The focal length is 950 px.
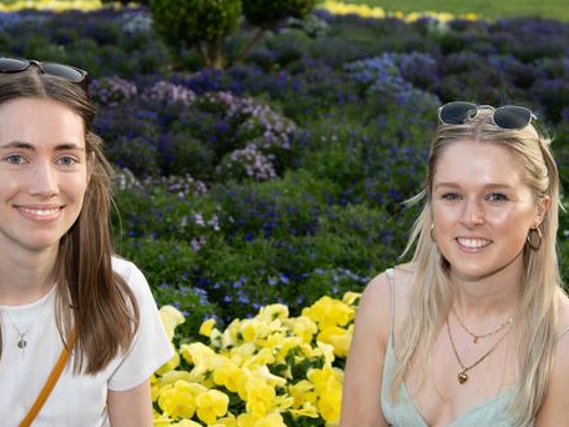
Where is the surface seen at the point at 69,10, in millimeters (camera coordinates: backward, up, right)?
(-13360, 2846, -3022)

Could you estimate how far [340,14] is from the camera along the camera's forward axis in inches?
570

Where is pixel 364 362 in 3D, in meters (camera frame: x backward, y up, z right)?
(-2.48, -0.39, 0.21)

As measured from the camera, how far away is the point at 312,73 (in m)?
9.16

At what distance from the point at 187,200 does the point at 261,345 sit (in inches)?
91.4

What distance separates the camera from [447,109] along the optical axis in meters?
2.43

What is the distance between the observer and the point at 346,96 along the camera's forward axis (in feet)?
28.0

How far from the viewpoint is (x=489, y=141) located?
2.34 m

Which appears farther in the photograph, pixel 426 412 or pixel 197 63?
pixel 197 63

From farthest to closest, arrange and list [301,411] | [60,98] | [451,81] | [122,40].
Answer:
[122,40]
[451,81]
[301,411]
[60,98]

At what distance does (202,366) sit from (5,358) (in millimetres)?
1098

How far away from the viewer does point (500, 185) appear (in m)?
2.32

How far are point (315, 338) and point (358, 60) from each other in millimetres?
6463

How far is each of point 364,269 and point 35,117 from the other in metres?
3.12

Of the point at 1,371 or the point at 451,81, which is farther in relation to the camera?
the point at 451,81

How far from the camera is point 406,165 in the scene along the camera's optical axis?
21.2 feet

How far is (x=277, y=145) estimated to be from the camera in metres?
7.07

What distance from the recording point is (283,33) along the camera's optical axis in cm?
1203

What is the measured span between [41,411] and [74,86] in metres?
0.78

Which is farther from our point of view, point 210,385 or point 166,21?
point 166,21

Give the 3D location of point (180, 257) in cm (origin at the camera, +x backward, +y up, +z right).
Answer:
(-487, -23, -54)

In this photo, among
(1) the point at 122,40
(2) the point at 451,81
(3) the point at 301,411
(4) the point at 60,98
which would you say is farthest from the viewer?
(1) the point at 122,40

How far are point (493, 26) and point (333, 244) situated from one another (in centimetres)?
935
